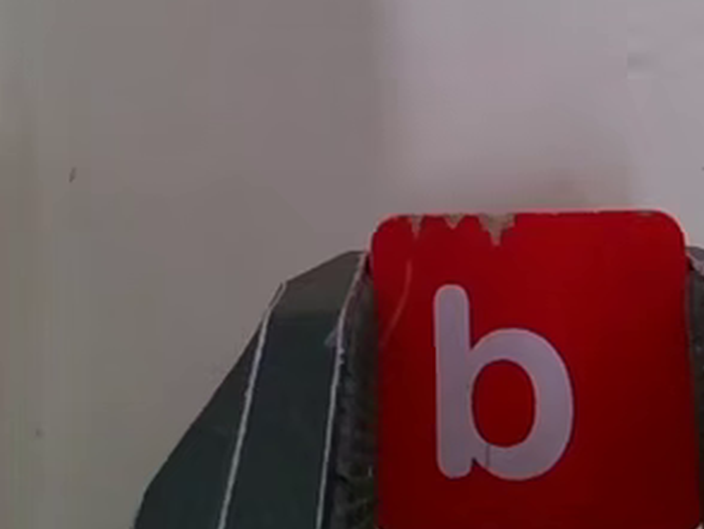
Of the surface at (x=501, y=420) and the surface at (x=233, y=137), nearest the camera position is the surface at (x=501, y=420).
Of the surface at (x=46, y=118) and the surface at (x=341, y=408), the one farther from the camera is the surface at (x=46, y=118).
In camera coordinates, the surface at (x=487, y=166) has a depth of 11.1 centimetres.
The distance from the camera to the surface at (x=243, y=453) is 6.8 centimetres.
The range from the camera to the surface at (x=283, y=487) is 6.6 centimetres.
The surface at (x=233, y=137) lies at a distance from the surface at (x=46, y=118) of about 2.3 centimetres.
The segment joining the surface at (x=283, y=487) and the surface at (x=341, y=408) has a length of 0.8 centimetres.
